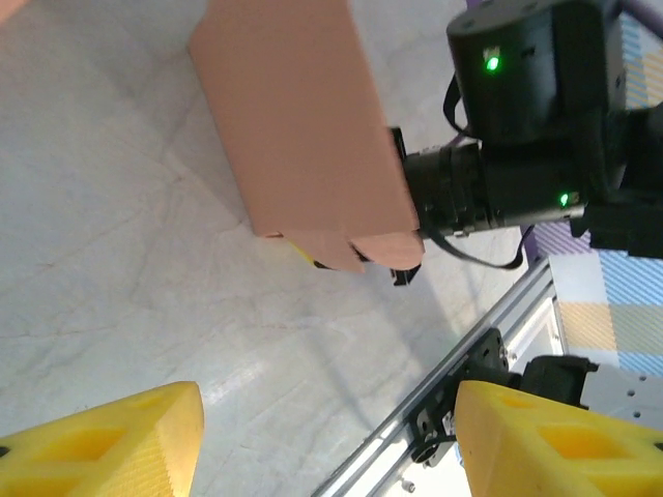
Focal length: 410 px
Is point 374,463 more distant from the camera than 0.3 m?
yes
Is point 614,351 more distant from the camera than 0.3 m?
yes
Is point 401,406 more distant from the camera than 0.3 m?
yes
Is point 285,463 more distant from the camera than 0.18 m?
yes
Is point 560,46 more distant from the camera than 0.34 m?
no
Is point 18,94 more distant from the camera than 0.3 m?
no
